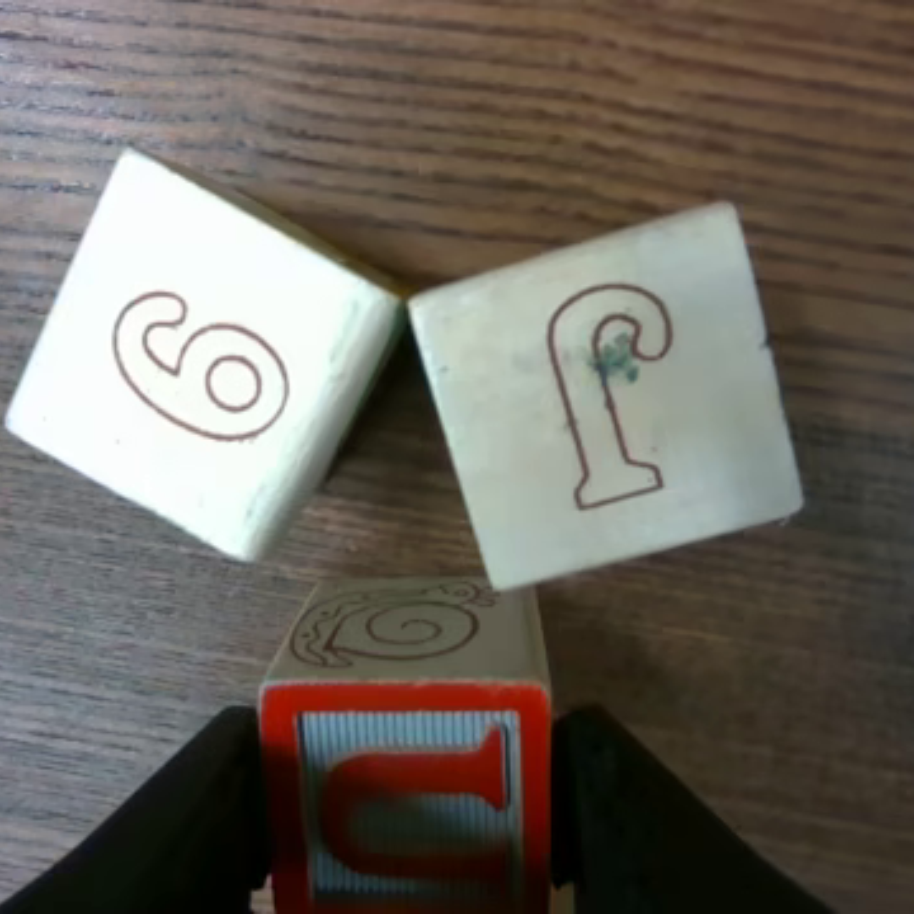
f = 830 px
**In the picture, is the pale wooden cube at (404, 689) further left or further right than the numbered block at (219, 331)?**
right

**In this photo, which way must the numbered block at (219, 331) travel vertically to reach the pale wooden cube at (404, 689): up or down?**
down

